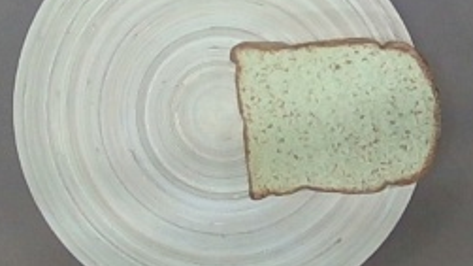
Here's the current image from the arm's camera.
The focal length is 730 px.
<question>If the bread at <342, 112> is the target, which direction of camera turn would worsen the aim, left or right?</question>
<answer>left</answer>
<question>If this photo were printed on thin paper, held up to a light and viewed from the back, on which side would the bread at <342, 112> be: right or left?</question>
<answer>left</answer>
